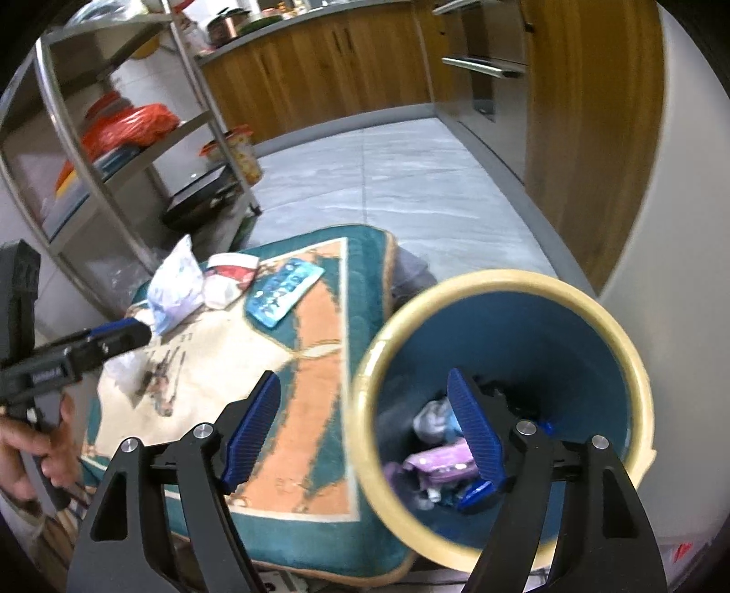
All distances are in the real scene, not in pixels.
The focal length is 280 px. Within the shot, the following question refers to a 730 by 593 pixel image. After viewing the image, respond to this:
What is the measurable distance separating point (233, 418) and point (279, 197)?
1121 mm

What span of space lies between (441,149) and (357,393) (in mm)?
1148

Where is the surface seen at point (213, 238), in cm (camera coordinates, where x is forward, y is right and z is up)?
(75.5, -46.9, 19.4)

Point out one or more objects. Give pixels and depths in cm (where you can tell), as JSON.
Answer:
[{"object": "trash bin", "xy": [634, 365]}, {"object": "purple wrapper", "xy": [438, 460], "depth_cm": 26.6}]

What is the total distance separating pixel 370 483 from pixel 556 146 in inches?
23.55

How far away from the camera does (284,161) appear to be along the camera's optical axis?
4.410 feet

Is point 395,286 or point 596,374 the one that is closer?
point 596,374

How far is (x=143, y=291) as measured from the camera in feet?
1.460

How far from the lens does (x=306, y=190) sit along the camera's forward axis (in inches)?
40.62

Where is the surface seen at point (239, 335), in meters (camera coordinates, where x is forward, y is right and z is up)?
(0.321, -0.158, -0.042)

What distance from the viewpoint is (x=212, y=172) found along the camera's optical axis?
2.715ft

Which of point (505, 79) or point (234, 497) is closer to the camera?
point (234, 497)

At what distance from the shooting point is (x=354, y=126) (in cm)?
140.4

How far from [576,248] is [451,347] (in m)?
0.364

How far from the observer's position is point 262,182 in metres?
1.222

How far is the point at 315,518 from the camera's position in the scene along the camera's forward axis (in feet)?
0.570

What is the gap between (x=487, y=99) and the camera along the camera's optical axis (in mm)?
616

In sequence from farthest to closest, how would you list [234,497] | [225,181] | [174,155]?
[174,155] → [225,181] → [234,497]
